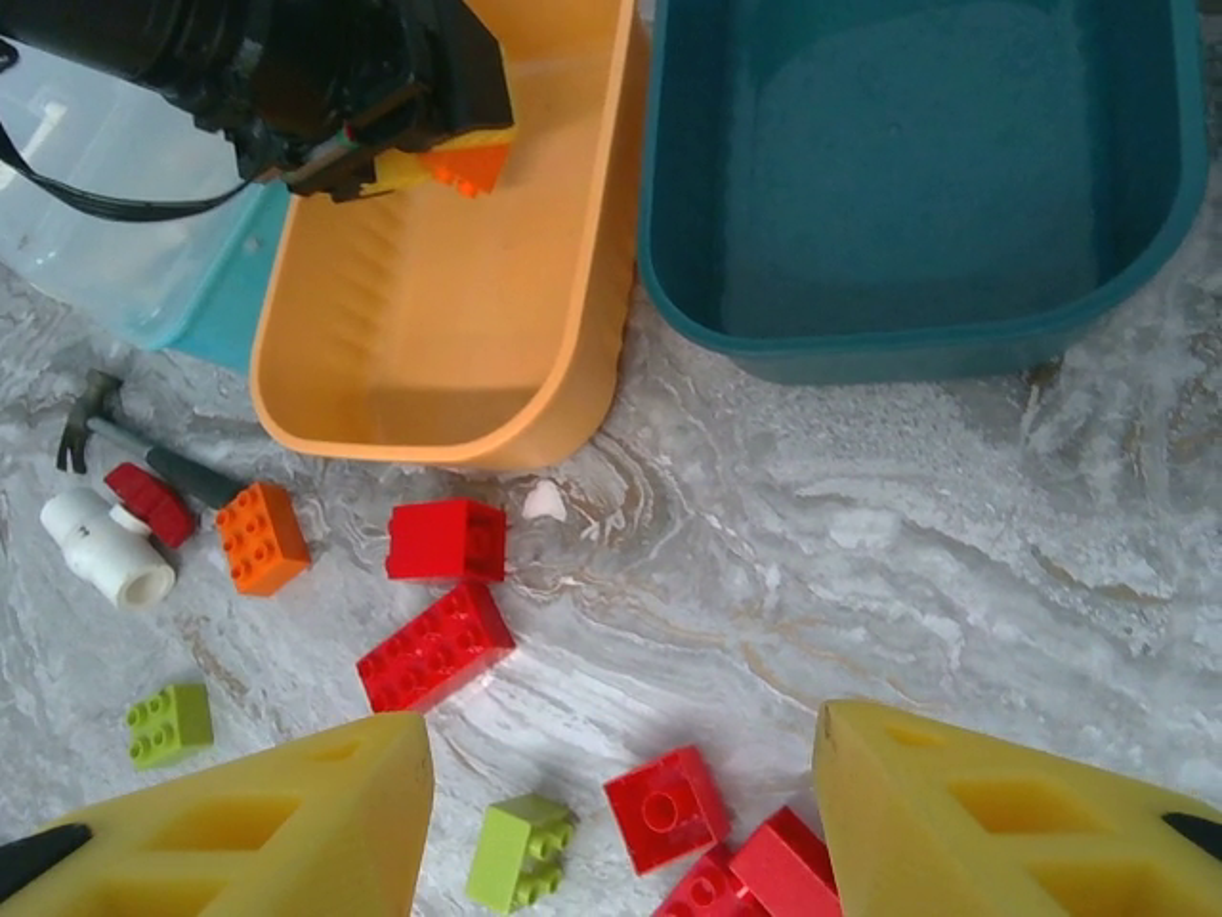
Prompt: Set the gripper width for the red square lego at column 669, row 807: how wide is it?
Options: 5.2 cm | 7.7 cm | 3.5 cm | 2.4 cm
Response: 3.5 cm

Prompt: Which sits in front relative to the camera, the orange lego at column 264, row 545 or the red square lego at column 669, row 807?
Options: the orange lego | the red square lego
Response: the red square lego

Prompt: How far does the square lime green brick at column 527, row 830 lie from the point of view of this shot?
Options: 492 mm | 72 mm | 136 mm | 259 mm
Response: 259 mm

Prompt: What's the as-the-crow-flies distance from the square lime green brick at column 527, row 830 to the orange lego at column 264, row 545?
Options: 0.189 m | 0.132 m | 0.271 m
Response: 0.189 m

